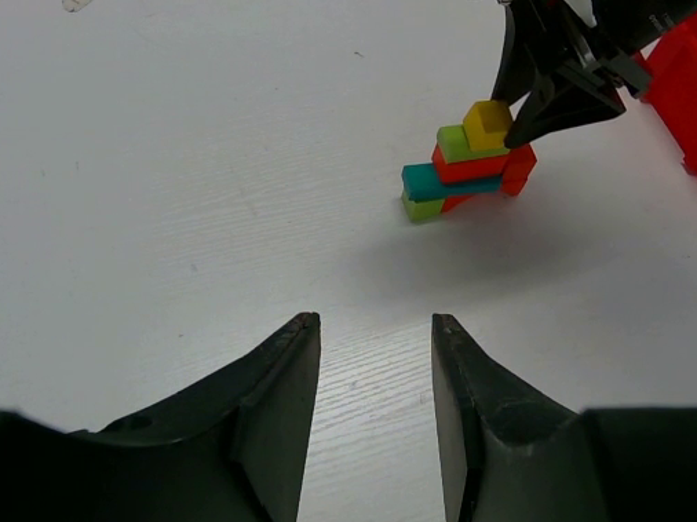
how much left or right till im lined up with the yellow block seen at [488, 120]
In inches, please. Use a full sentence. Measured sideways from the fingers, the position of the yellow block seen at [488, 120] is 2.7 inches right.
Question for the scene: gripper goes 5 inches ahead in its facing direction — is the yellow block seen at [488, 120] still beyond it? True or false? true
From the wrist camera, does the lime green block seen at [451, 135] show up left or right of the gripper? Use a full sentence. Relative to the end effector, the lime green block seen at [451, 135] falls on the right.
If the hand keeps moving straight where it points, how far until the fingertips are level with the lime green block seen at [451, 135]? In inches, please. Use a full sentence. Looking down the gripper's axis, the fingertips are behind the lime green block seen at [451, 135] by 9.2 inches.
